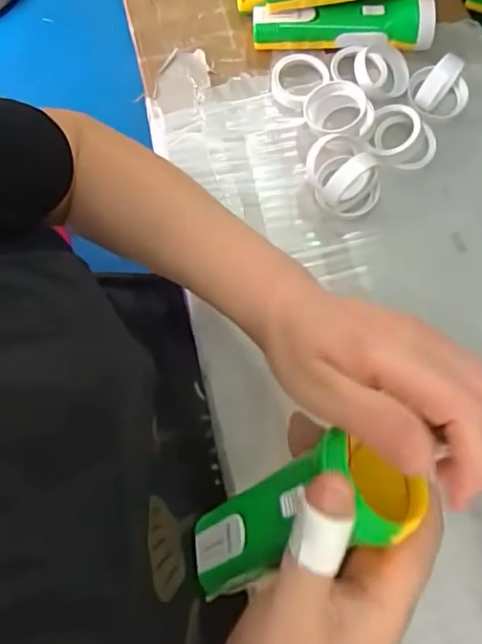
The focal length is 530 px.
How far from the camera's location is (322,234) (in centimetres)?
43.2

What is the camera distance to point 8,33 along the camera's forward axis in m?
1.355

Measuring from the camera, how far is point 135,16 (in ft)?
1.511

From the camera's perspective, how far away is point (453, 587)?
399 millimetres

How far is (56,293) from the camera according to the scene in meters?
0.266

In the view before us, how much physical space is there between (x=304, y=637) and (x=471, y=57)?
467 mm

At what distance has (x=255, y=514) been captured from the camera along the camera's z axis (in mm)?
344

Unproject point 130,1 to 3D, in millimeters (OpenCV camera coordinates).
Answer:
(-111, -318, 457)

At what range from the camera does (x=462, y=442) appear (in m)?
0.233

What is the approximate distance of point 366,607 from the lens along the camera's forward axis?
269 millimetres

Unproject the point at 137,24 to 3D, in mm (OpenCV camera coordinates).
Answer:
(-103, -295, 461)

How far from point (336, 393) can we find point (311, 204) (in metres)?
0.226

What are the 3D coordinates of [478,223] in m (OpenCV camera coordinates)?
(0.200, -0.089, 0.434)

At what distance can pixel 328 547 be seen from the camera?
0.824ft

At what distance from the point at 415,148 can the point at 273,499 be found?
0.908ft
